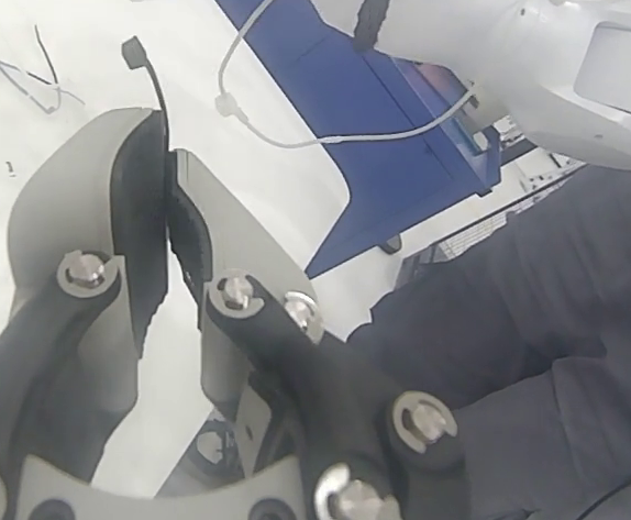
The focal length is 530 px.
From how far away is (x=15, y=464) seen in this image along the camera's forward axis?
2.50 inches

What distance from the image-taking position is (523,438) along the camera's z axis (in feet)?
2.664

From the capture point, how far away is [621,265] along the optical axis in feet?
2.433

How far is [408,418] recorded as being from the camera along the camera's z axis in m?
0.086

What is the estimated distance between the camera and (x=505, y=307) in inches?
34.29

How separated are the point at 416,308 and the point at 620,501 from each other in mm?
364

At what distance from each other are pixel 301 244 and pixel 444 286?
0.432 metres

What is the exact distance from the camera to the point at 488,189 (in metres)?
0.831

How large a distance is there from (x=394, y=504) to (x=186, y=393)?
0.311 m

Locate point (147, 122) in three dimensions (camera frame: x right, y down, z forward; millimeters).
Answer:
(-37, -30, 112)

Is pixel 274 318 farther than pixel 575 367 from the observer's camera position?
No

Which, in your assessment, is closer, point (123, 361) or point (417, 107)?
point (123, 361)

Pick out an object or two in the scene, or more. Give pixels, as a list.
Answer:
- black zip tie [135,54]

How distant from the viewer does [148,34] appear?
0.529 metres

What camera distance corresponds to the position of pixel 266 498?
0.069 m

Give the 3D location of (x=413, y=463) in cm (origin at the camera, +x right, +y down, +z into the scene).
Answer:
(1.3, 2.7, 8.1)

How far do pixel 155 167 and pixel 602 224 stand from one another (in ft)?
2.488
